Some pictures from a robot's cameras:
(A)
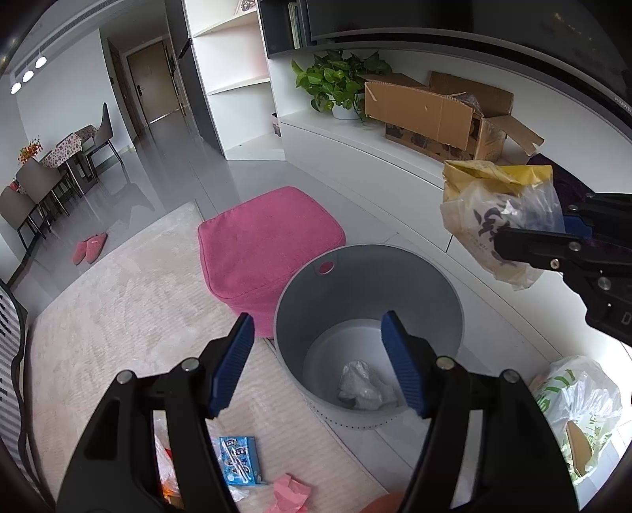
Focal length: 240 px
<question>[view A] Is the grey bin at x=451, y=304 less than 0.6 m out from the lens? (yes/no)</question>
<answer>Yes.</answer>
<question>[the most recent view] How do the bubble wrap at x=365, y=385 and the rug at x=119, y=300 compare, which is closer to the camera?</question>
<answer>The bubble wrap.</answer>
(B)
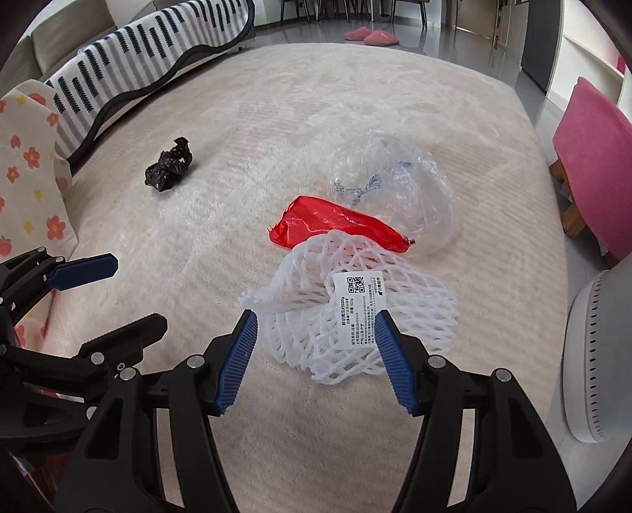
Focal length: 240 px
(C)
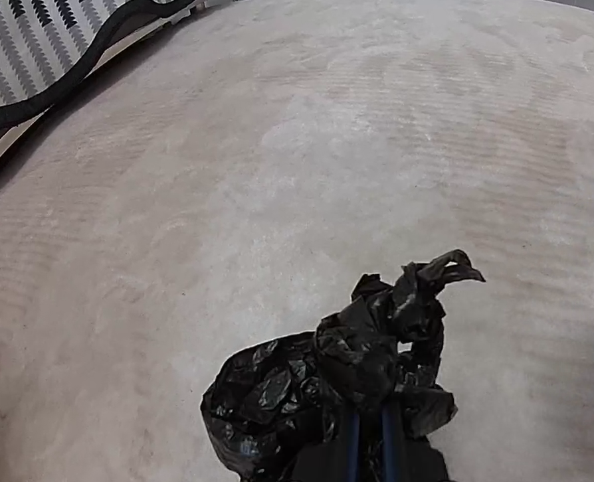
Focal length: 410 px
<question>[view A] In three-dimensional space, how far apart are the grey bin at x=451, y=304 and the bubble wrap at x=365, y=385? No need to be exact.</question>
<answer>0.22 m.</answer>
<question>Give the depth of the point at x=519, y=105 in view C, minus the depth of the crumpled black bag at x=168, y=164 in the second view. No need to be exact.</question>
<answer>0.09 m.</answer>
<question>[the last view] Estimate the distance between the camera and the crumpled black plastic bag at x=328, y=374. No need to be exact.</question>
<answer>0.11 m.</answer>
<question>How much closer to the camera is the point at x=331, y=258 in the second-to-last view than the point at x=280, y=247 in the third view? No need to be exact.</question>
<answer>0.13 m.</answer>
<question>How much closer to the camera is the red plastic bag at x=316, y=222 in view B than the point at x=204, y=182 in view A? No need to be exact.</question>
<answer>0.92 m.</answer>
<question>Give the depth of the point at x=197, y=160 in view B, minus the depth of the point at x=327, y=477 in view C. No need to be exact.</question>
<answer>0.30 m.</answer>
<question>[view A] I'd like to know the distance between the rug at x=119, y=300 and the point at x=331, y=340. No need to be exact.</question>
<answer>0.79 m.</answer>
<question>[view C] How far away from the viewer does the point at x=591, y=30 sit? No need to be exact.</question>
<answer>0.61 m.</answer>
